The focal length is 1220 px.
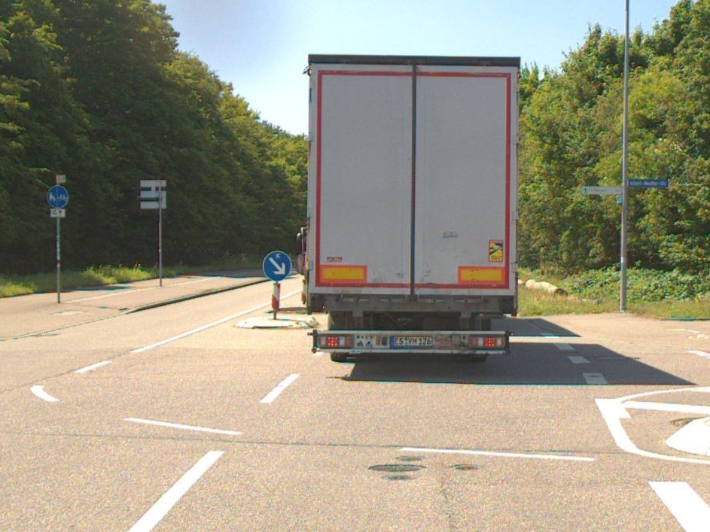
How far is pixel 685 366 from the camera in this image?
16476 mm

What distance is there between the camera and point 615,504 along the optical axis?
7275mm

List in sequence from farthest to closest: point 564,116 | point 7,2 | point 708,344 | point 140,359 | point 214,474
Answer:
1. point 7,2
2. point 564,116
3. point 708,344
4. point 140,359
5. point 214,474

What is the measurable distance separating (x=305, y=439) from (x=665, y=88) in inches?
1294

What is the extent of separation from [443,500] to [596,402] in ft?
16.5

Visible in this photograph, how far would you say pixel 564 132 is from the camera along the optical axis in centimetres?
5446

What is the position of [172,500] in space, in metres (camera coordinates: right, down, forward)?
(-1.11, 1.36, 7.51)

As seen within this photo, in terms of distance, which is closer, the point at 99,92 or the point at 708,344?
the point at 708,344

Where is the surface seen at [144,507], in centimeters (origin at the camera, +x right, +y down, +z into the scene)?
(-124, 137, 734)

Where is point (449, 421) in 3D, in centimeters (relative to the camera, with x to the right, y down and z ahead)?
(85, 133, 1088)

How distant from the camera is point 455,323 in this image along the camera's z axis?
15.6 metres

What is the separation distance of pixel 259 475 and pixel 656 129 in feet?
113

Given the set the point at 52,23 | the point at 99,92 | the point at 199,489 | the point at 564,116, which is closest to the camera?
the point at 199,489

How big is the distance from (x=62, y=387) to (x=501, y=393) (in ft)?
16.2

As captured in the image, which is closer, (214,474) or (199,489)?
(199,489)

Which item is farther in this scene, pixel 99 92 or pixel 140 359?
pixel 99 92

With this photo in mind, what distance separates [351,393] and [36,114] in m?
50.6

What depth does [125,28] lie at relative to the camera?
226 feet

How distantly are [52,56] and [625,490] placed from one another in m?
60.2

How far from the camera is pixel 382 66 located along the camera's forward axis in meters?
14.1

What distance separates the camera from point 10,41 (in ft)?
196

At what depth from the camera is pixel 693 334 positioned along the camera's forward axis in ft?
73.6

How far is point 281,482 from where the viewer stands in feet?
26.6
